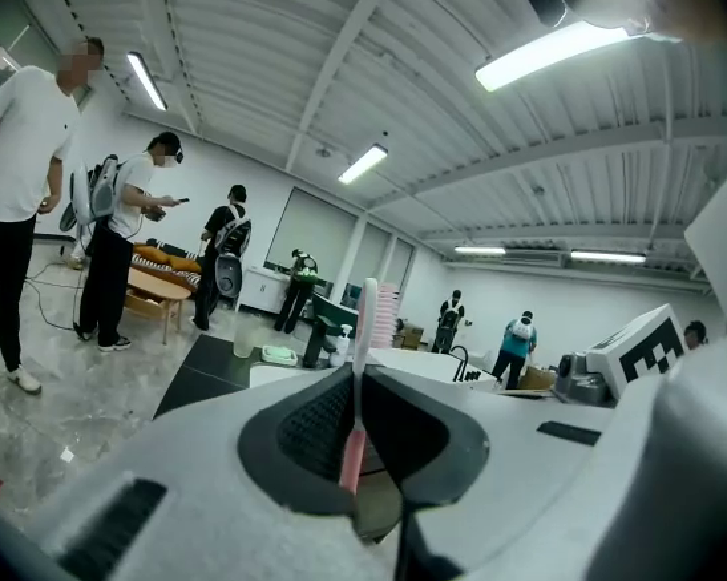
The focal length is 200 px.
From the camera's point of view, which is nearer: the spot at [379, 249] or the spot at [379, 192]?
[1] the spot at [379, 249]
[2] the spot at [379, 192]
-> 2
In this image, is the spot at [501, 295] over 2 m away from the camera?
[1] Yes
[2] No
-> 1
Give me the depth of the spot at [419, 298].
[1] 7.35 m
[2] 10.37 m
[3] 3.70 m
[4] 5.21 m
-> 4
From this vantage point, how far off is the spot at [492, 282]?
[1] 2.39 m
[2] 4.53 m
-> 2
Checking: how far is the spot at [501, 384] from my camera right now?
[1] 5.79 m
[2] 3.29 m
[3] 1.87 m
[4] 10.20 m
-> 2
